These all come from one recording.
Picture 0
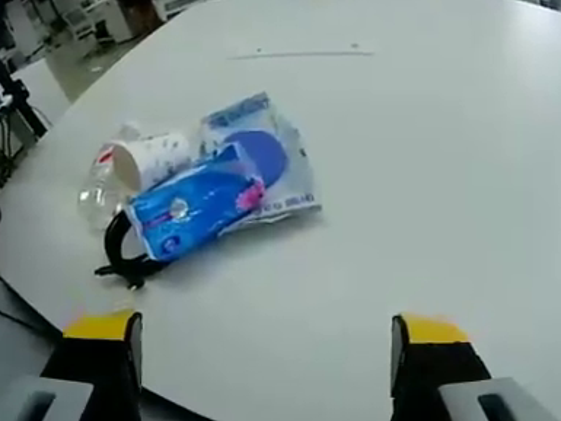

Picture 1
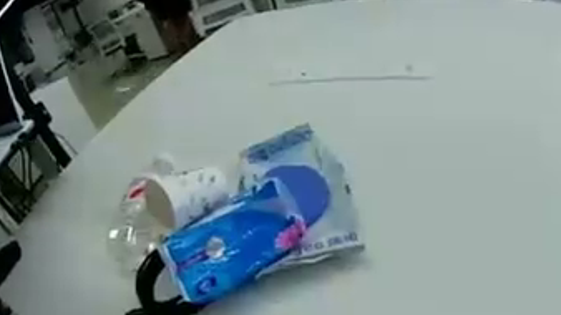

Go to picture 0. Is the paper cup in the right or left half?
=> left
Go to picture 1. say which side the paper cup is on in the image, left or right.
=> left
